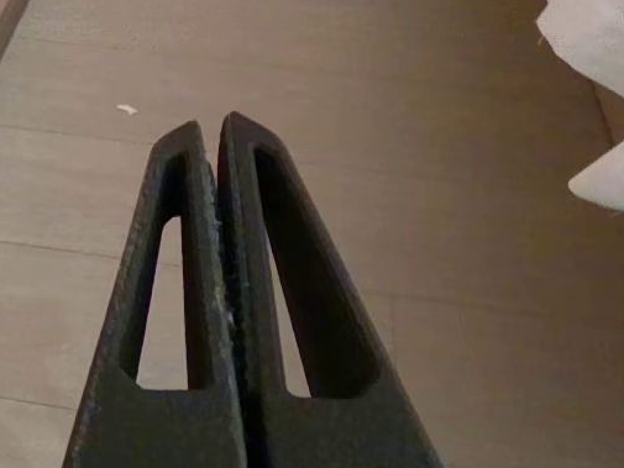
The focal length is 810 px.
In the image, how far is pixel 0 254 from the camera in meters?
0.91

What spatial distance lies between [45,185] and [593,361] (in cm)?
66.7

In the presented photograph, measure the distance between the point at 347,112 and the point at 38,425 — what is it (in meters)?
0.61

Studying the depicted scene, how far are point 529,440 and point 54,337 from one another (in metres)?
0.50

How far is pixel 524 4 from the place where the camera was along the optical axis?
1368 millimetres

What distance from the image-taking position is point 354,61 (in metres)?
1.23

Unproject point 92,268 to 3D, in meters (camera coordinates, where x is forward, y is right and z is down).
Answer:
(0.922, -0.259, 0.042)

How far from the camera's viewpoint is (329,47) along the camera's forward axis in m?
1.24

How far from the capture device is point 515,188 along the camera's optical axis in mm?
1117

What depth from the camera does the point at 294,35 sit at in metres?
1.25

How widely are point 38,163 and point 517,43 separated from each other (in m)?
0.76

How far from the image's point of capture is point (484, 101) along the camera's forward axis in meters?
1.21

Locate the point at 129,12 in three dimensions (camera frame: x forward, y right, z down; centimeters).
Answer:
(122.9, -28.9, -35.1)

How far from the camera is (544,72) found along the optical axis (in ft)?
4.18

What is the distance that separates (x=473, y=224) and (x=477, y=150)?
13.9cm

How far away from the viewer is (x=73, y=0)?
1.23m

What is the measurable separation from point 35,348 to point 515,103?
763mm

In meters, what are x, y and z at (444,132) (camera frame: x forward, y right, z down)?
(1.162, 0.175, -0.141)
